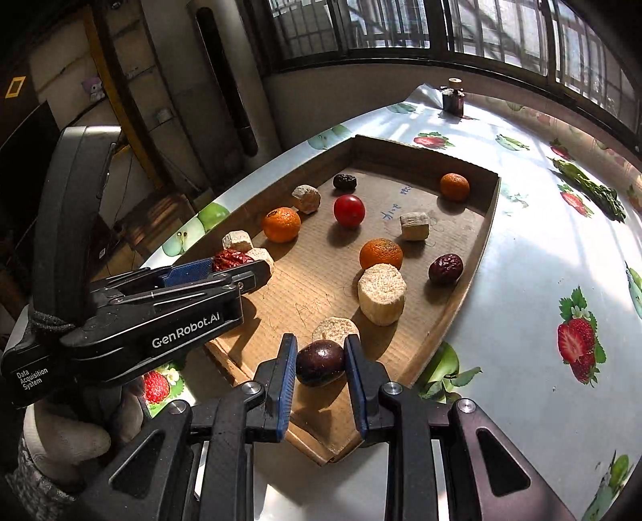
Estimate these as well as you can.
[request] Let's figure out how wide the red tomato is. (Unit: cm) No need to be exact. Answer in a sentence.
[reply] Edge to edge, the red tomato spans 3 centimetres.
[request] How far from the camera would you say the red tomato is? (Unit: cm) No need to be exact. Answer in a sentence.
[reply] From the viewpoint of this photo, the red tomato is 21 centimetres away.
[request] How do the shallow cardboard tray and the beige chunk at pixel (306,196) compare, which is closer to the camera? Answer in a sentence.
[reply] In the comparison between the shallow cardboard tray and the beige chunk at pixel (306,196), the closer to the camera is the shallow cardboard tray.
